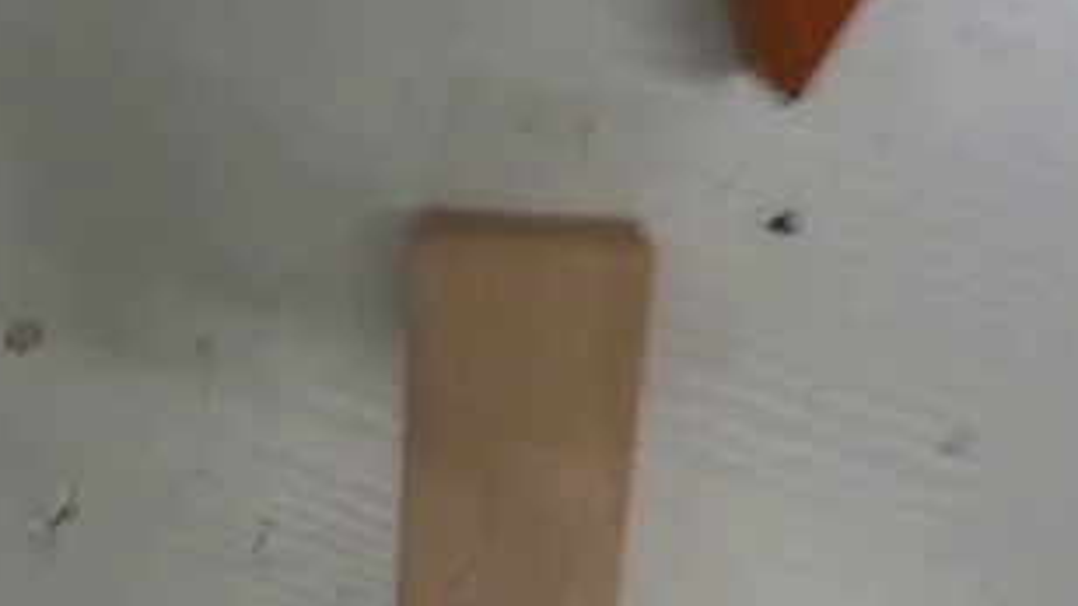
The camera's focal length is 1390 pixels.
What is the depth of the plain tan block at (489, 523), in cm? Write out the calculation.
Physical span ≈ 2.9 cm
Opposite edges: (405, 519), (625, 531)
Apparent span = √((625 − 405)² + (531 − 519)²) = 220 px
Distance from the camera = focal length × physical span / apparent span = 1390 × 2.9 / 220 = 18.3 cm
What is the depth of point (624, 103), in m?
0.173
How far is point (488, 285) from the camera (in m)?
0.170
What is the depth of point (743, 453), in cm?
19.3
